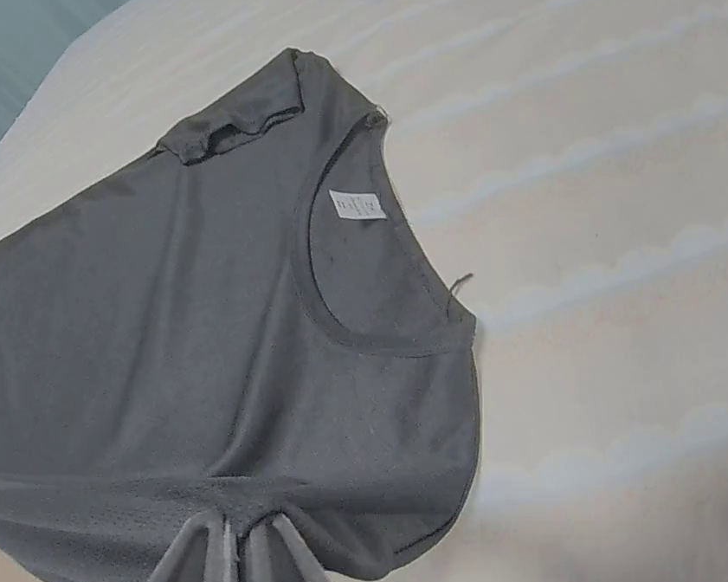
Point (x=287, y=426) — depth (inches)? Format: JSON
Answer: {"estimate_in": 8.5}
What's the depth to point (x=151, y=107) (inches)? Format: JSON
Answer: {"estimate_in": 20.0}
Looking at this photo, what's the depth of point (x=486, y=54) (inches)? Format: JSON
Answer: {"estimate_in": 12.5}
